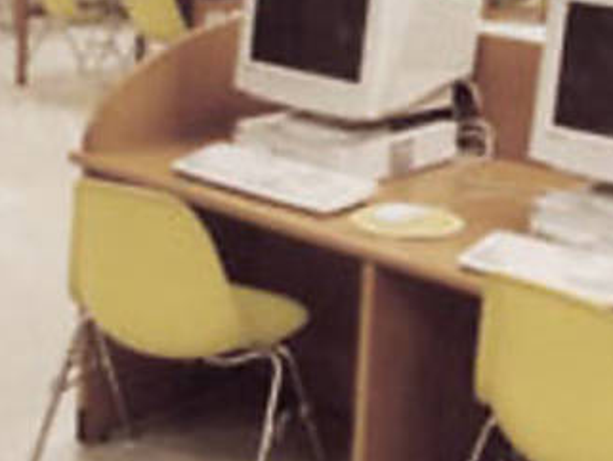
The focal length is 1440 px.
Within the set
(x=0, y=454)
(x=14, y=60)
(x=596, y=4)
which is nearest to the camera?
(x=596, y=4)

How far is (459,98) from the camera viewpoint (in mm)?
3551

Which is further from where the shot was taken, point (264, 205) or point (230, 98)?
point (230, 98)

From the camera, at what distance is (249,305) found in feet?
10.6

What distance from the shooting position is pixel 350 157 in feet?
10.5

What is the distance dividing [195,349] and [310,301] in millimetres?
939

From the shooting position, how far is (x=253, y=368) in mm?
3977

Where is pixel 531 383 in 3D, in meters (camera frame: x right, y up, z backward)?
(0.38, -0.26, -2.41)

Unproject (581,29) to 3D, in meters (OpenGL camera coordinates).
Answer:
(0.56, 0.41, -2.88)

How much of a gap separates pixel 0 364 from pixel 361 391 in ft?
4.85

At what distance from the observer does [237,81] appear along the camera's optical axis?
3.44m

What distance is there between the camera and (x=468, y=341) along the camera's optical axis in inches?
122

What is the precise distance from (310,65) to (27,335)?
1.40m

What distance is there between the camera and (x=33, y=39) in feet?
31.8

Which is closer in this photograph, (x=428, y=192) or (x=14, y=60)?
(x=428, y=192)

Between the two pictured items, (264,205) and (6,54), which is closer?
(264,205)

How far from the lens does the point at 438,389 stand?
304 cm

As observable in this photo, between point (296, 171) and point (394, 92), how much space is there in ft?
0.94

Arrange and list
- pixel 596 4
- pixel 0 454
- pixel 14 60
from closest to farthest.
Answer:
1. pixel 596 4
2. pixel 0 454
3. pixel 14 60

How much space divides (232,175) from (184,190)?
11cm

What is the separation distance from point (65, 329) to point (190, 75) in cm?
108

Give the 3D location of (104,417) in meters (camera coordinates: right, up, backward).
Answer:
(-0.49, -0.45, -3.59)

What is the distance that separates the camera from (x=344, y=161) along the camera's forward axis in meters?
3.22
